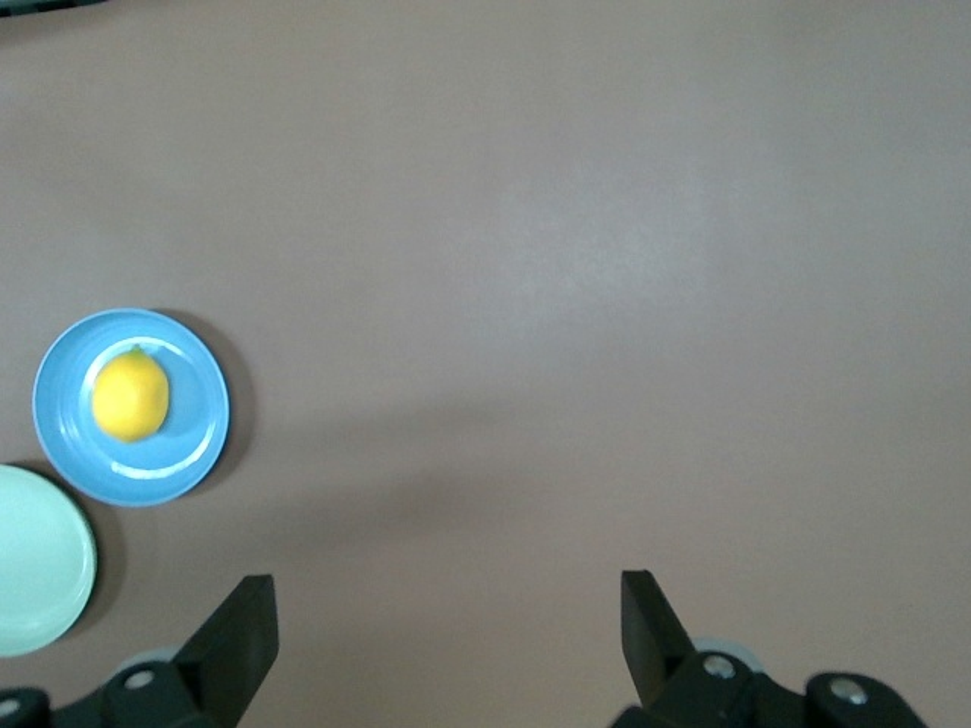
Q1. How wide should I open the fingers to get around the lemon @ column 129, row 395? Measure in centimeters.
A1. 7.5 cm

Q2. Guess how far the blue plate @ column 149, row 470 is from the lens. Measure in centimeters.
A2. 59.6 cm

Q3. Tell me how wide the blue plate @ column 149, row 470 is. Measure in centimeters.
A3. 19.4 cm

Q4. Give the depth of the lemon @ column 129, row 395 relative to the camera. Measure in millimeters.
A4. 541 mm

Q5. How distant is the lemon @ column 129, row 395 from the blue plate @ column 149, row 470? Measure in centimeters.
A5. 9.9 cm

